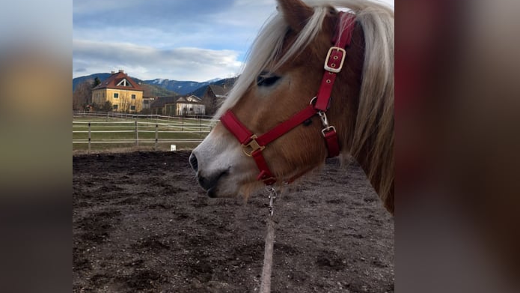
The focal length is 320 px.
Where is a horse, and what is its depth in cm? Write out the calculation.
Position in the image: (308, 100)
Opposite edges: (216, 196), (391, 10)
Size in the image = sqrt((391 - 216)^2 + (196 - 10)^2) = 255 px
Physical size: about 68.0 cm
Depth = focal length * physical size / size in the image = 320 * 68.0 / 255 = 85.3 cm
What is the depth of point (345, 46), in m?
0.813
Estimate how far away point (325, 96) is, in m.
0.803
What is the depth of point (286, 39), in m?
0.884
